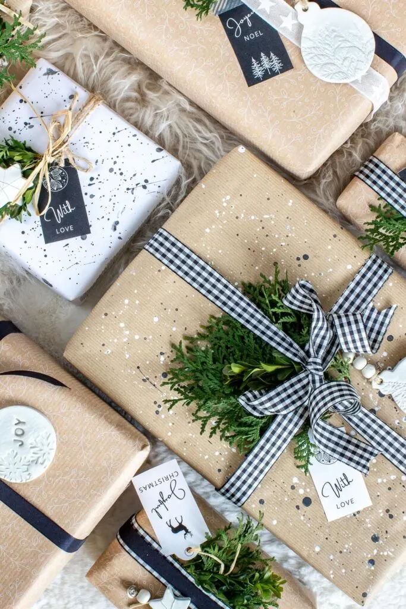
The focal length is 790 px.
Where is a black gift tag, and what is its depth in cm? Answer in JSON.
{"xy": [255, 45], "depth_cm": 66.5}
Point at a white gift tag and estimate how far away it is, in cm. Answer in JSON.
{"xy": [172, 509], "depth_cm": 66.9}
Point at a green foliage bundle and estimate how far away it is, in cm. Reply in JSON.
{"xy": [242, 369], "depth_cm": 63.2}
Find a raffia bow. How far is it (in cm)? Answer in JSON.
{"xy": [57, 147], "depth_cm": 67.8}
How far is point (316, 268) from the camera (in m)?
0.670
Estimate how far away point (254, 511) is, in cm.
65.9
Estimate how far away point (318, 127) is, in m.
0.663
